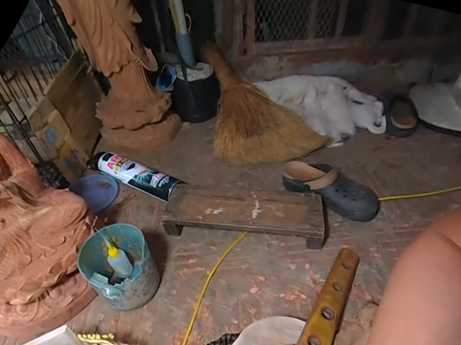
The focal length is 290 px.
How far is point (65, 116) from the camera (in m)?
0.77
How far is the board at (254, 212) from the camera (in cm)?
64.3
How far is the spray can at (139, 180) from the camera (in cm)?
74.6
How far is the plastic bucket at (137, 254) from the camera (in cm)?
52.5
